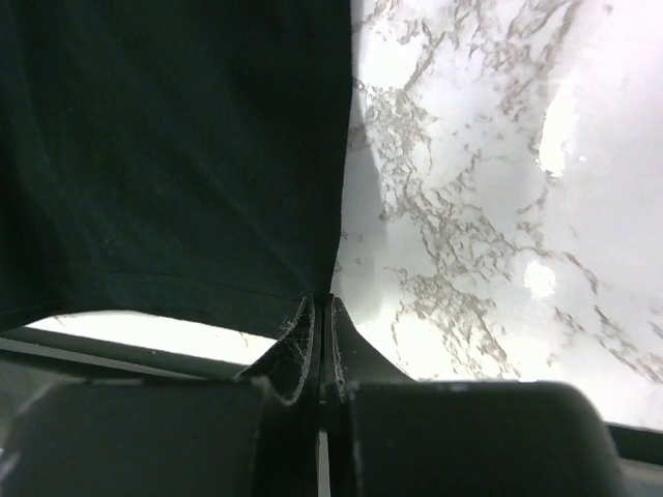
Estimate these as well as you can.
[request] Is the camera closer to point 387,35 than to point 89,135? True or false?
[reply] true
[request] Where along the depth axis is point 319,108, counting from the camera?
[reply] 13.7 centimetres
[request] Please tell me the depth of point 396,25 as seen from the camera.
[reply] 11.9 centimetres
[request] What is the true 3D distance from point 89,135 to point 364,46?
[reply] 12.7 centimetres
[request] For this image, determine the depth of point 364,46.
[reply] 12.5 centimetres
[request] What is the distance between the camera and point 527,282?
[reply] 13.8 centimetres
